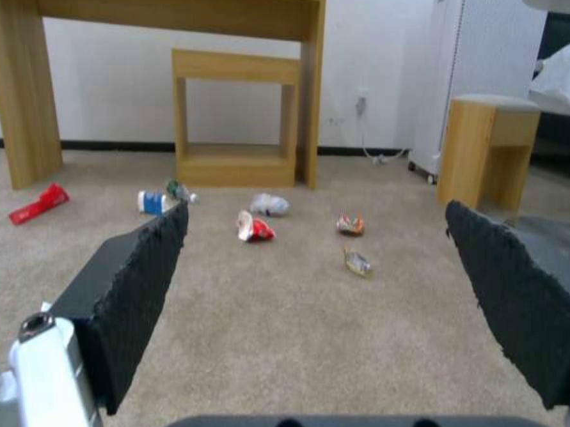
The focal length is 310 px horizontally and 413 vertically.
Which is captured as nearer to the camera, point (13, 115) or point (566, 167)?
point (13, 115)

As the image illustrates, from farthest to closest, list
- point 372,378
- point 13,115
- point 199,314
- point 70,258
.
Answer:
point 13,115, point 70,258, point 199,314, point 372,378

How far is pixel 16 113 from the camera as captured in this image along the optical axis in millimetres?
1309

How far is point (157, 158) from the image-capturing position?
6.030ft

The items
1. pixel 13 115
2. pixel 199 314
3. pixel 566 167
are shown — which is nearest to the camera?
pixel 199 314

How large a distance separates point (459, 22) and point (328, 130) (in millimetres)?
913

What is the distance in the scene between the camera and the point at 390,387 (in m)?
0.612

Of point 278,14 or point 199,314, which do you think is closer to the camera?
point 199,314

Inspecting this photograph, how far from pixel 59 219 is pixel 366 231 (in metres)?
1.156

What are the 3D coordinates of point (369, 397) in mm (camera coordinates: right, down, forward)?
(166, 272, 591)

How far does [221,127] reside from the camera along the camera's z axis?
2.015 metres

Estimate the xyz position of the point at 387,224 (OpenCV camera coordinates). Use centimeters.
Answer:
(43.3, 3.6, 127.1)

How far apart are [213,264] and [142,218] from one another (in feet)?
1.367

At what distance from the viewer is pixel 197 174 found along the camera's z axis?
1472mm

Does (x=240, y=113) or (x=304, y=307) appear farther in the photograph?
(x=240, y=113)

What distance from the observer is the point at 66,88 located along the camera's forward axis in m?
1.821

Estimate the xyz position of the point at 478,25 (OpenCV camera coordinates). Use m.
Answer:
(1.029, -0.753, 1.569)

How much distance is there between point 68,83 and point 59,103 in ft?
0.353

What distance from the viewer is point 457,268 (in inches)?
39.78

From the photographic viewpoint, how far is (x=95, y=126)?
6.217 ft

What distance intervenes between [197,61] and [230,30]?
0.361 metres

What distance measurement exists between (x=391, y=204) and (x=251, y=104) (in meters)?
1.055

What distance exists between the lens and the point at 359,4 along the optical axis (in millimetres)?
1997
